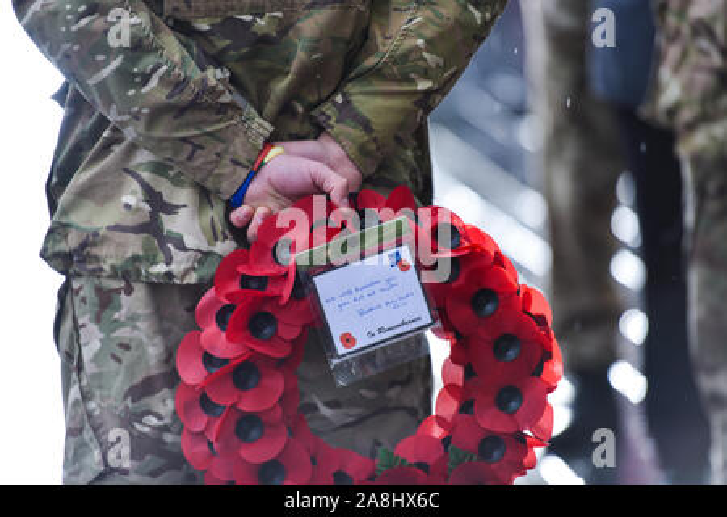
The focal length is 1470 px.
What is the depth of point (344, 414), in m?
1.697
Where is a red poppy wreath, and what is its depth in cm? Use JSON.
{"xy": [273, 343], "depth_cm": 160.8}
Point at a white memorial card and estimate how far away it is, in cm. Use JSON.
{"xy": [374, 301], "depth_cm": 157.7}
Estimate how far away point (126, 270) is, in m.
1.641
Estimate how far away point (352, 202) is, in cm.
167.3
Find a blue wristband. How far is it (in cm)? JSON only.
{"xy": [249, 178], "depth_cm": 164.7}
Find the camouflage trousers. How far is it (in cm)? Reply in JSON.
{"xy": [146, 386], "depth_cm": 166.1}
